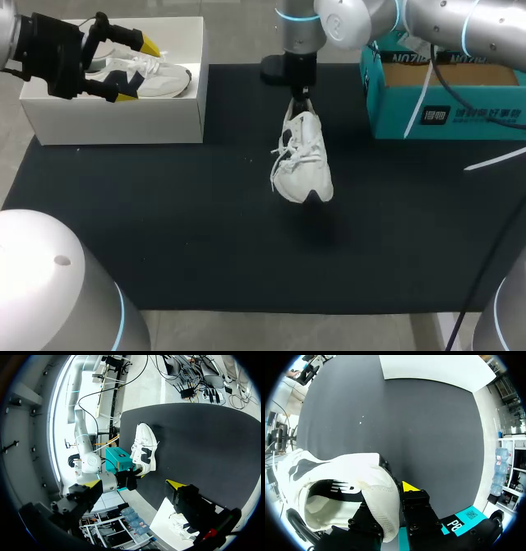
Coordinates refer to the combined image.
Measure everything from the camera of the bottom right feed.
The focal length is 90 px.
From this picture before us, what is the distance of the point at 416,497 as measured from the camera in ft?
0.235

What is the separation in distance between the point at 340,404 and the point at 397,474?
223 mm

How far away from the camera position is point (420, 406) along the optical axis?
0.165 m

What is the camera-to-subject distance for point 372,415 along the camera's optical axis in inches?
6.54

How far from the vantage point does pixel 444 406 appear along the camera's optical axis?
0.164m

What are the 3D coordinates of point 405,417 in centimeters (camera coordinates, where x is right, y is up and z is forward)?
(1.8, 6.9, 16.6)

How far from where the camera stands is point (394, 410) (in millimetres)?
166

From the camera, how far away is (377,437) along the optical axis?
0.553 feet

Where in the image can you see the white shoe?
[346, 489]

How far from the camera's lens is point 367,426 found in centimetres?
16.7

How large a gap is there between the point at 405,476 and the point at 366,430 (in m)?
0.125

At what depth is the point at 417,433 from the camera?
0.168 metres

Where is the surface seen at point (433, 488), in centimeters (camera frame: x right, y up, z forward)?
(8.7, -8.6, 17.4)

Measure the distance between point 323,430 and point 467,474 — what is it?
41.4 centimetres
